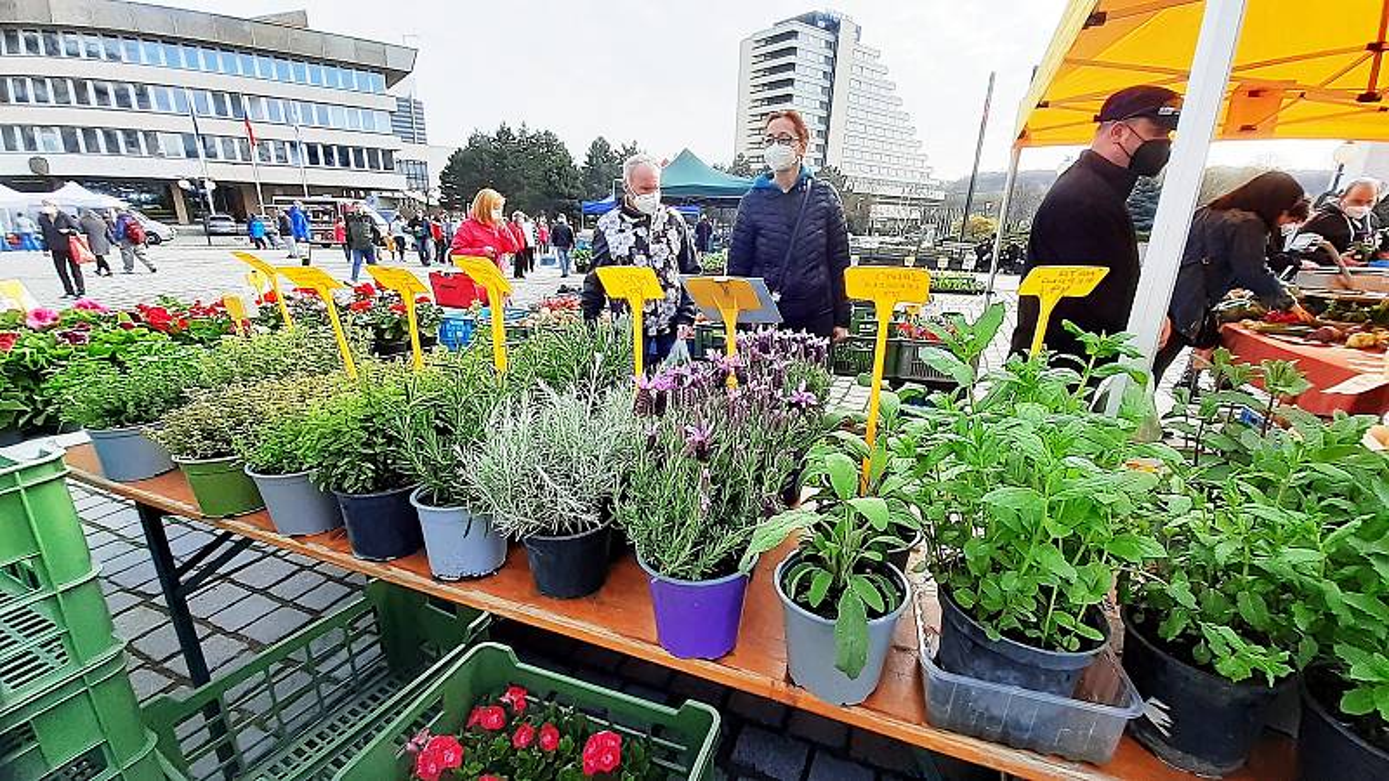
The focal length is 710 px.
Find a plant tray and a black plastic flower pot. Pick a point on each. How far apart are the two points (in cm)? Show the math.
Plant tray: pixel (1028, 707), depth ≈ 86.8 cm
Black plastic flower pot: pixel (1009, 655), depth ≈ 84.1 cm
Offset in the image plane ≈ 8.2 cm
Depth offset = 86.8 - 84.1 = 2.7 cm
Distance = √(offset in the image plane² + depth offset²) = √(8.2² + 2.7²) = 8.6 cm
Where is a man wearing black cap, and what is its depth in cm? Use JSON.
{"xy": [1099, 217], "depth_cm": 192.7}
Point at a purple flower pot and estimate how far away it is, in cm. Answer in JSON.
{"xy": [697, 613], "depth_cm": 98.3}
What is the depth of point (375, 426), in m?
1.25
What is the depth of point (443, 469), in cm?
119.2
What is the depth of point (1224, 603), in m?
0.82
